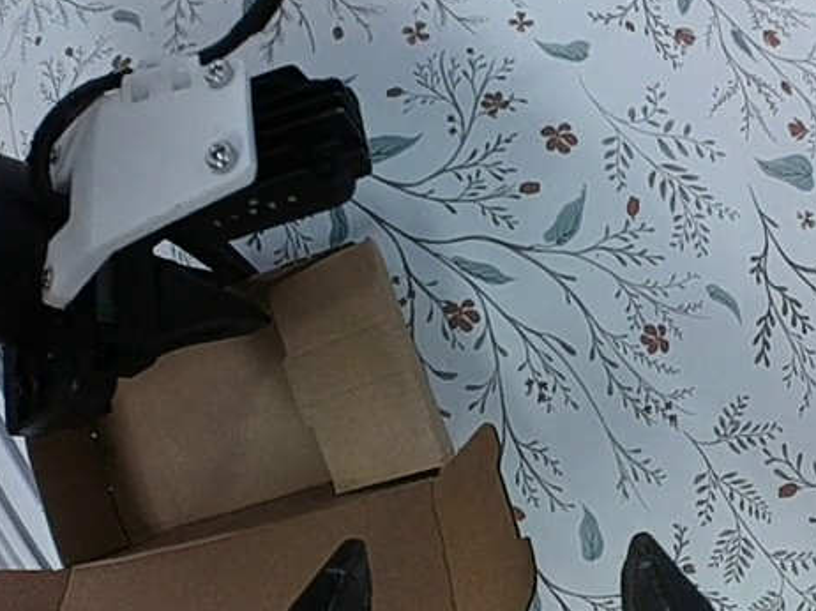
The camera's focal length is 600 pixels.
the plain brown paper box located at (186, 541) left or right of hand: left
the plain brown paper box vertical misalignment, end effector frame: 100 millimetres down
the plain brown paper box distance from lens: 200 millimetres
